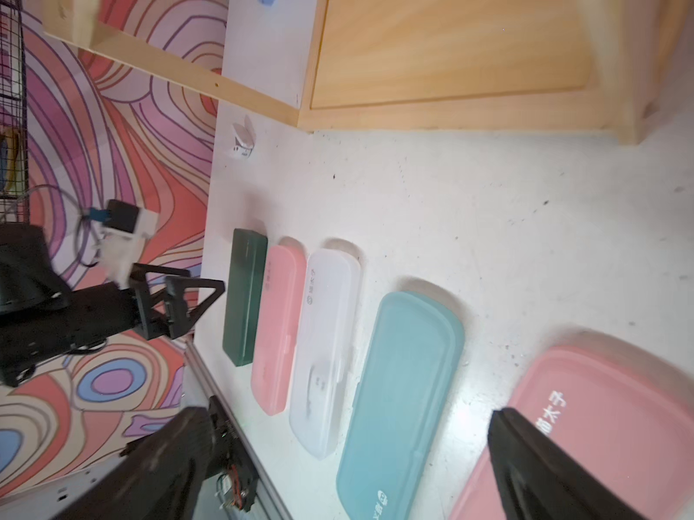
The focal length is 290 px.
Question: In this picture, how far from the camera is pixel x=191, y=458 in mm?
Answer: 93 millimeters, roughly.

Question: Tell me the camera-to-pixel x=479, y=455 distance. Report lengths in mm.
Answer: Around 210 millimeters.

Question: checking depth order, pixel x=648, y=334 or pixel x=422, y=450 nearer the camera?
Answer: Pixel x=648, y=334, I think.

